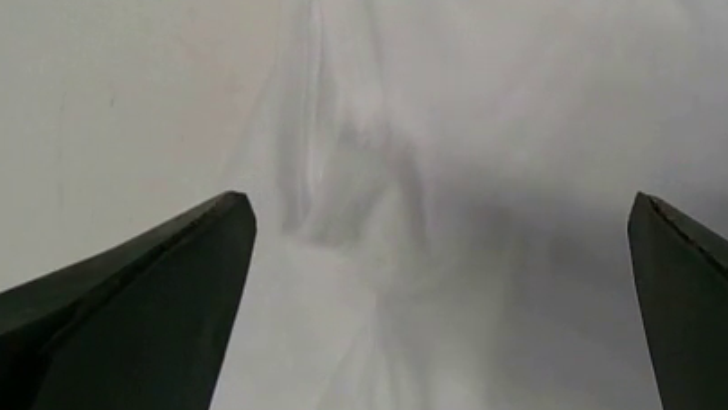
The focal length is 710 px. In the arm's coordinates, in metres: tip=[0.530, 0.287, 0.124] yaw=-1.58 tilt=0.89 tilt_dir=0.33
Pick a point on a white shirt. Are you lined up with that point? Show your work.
White shirt: pixel (649, 31)
Spot straight below the gripper: (565, 163)
Gap right in the picture ~ 0.028 m
Gap up in the picture ~ 0.044 m
Picture right, in the arm's axes = (cos(yaw), sin(yaw)) = (cos(-1.58), sin(-1.58)) = (-0.009, -1.000)
Picture up, in the arm's axes = (-sin(yaw), cos(yaw)) = (1.000, -0.009)
Move = gap right * picture right + gap up * picture up = 0.028 * (-0.009, -1.000) + 0.044 * (1.000, -0.009) = (0.044, -0.028) m
Target = tip + move = (0.530, 0.287) + (0.044, -0.028) = (0.574, 0.259) m
Length of the move = sqrt(0.044**2 + (-0.028)**2) = 0.052 m
Lined up (within 0.02 m)? 0.052 >= 0.02, so no
